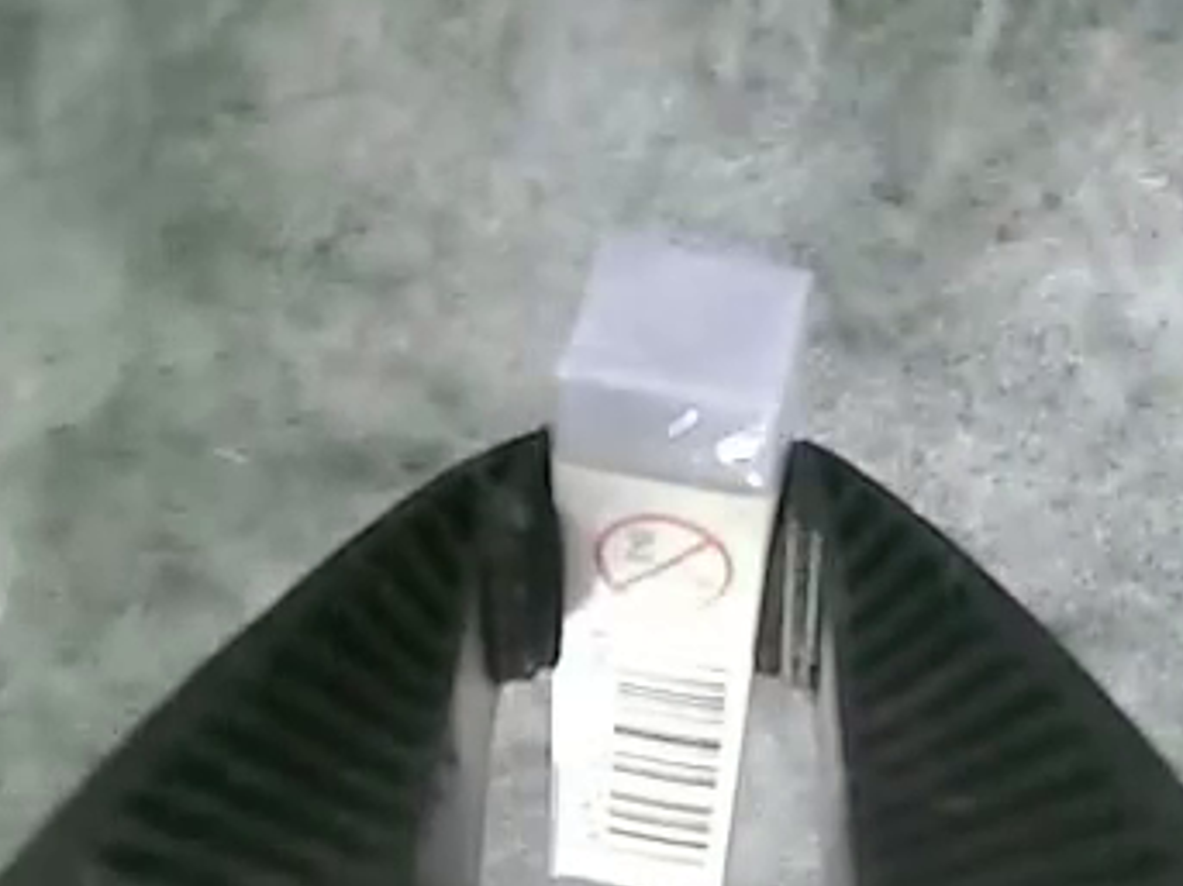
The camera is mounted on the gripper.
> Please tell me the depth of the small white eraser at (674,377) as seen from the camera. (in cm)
11.9 cm
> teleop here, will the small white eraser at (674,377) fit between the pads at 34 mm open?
yes
